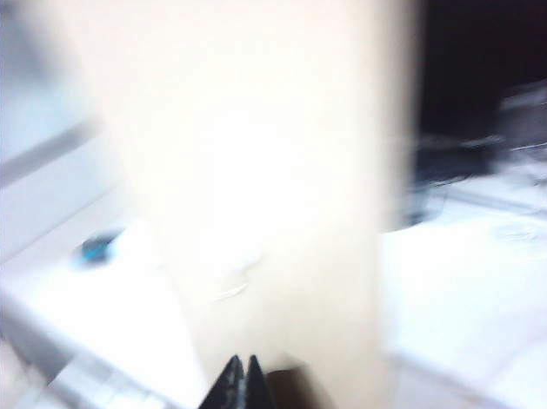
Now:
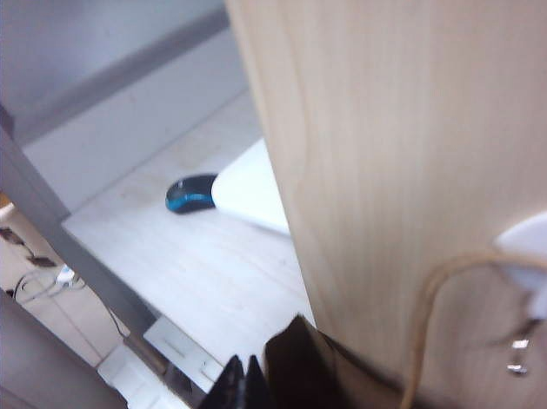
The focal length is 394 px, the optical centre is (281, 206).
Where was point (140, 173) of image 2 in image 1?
[58, 231]
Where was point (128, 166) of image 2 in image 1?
[48, 225]
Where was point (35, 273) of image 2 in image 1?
out of view
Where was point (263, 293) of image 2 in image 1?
[160, 315]
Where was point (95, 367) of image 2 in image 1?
out of view
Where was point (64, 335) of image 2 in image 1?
out of view
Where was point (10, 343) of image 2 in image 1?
out of view
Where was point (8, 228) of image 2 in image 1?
out of view
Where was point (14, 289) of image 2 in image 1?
out of view
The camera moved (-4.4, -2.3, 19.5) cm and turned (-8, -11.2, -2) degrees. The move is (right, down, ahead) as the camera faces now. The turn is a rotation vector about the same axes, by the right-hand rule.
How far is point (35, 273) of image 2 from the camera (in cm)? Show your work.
Same point in image 1: out of view, so can't triangulate
Depth by eye ~ 156.8 cm
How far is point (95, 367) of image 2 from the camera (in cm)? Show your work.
Same point in image 1: out of view, so can't triangulate
Depth by eye ~ 73.1 cm
